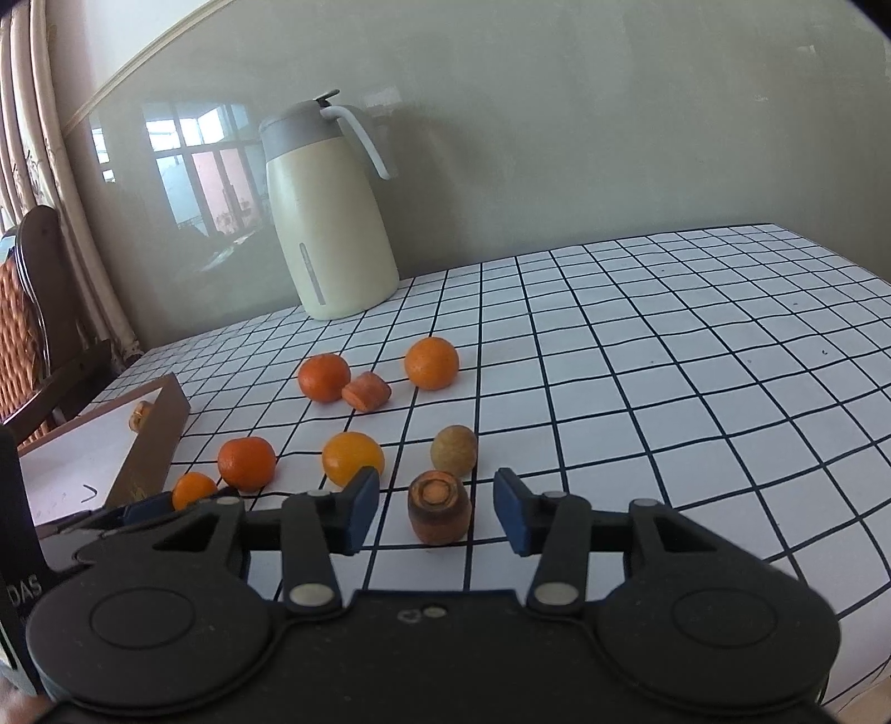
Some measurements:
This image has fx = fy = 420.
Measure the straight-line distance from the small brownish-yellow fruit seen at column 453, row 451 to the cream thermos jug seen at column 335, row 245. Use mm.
around 332 millimetres

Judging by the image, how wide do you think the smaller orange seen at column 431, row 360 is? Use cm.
around 3.8 centimetres

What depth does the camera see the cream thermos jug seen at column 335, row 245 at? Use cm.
around 45.1 centimetres

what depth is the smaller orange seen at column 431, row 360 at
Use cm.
around 28.8 centimetres

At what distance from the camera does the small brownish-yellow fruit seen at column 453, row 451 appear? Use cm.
around 20.8 centimetres

